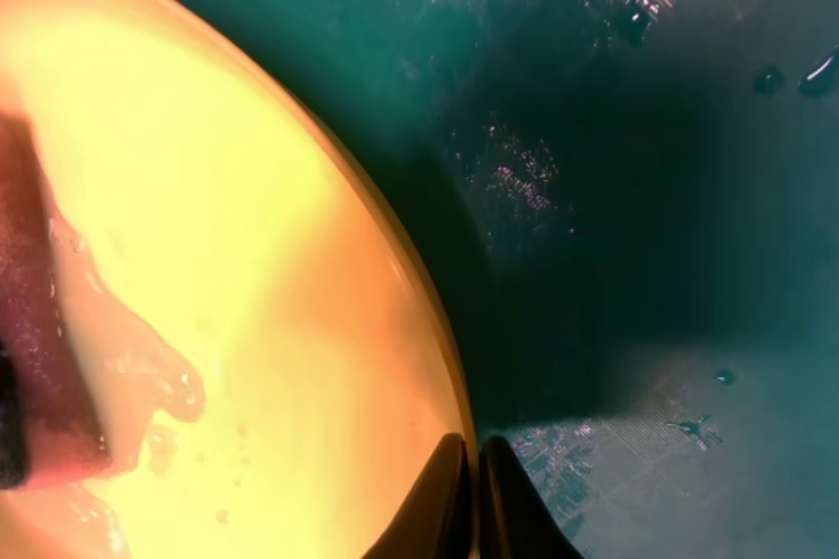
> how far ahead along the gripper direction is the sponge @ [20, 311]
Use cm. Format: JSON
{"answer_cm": 3.8}
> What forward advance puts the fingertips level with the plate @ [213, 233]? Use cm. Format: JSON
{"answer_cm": 2.9}
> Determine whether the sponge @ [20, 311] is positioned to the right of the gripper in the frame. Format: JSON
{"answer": false}
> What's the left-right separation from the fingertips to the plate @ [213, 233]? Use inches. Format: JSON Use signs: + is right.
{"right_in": -2.2}
